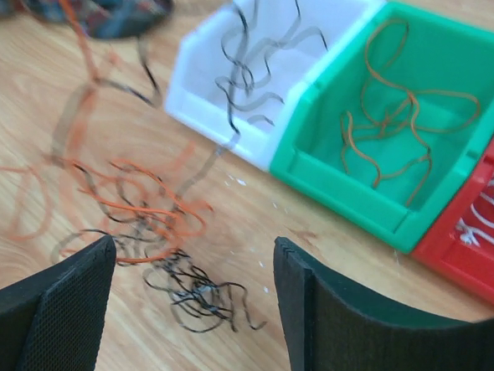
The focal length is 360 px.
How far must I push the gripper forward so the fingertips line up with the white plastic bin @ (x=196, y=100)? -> Still 19.6 cm.
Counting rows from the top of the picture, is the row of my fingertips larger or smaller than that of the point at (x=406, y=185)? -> The row number is larger for the fingertips.
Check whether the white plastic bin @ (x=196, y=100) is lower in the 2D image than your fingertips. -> No.
